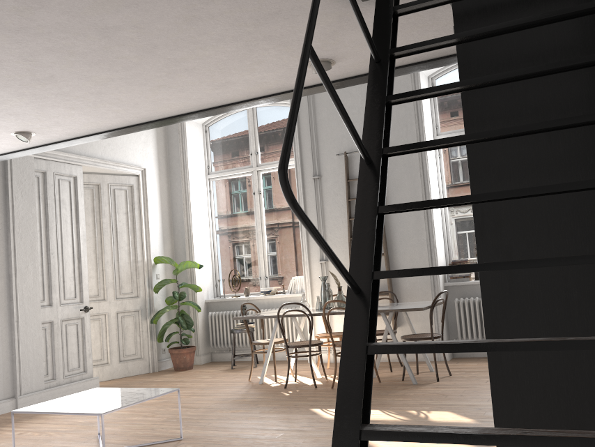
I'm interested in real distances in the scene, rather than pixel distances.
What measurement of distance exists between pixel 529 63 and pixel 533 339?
1.26m

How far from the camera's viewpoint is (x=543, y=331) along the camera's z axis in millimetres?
2387

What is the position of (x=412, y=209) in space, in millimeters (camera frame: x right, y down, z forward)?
(386, -47, 2069)

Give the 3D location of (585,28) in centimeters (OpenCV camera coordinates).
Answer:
(110, -75, 237)

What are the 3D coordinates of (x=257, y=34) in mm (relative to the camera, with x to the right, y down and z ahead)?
(-210, -988, 3239)

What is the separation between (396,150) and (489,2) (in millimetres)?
867

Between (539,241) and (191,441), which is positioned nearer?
(539,241)

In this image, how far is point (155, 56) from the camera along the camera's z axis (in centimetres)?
344

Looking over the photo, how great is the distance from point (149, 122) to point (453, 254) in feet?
15.8

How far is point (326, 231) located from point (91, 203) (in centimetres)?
322

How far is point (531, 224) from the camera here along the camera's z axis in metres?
2.42

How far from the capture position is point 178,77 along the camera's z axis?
3814 mm

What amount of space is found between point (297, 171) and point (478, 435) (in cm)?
719

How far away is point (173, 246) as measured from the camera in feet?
31.1

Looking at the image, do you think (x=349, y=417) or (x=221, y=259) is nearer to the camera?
(x=349, y=417)

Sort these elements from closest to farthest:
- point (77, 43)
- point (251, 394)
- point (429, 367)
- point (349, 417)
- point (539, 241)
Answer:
1. point (349, 417)
2. point (539, 241)
3. point (77, 43)
4. point (251, 394)
5. point (429, 367)

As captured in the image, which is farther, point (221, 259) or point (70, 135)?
point (221, 259)

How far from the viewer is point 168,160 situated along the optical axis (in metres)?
9.60

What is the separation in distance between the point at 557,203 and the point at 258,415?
3771 millimetres

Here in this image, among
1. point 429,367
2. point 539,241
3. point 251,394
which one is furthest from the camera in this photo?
point 429,367

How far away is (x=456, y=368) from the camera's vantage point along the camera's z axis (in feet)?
23.1

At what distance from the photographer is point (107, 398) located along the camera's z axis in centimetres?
461

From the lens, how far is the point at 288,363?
667 cm
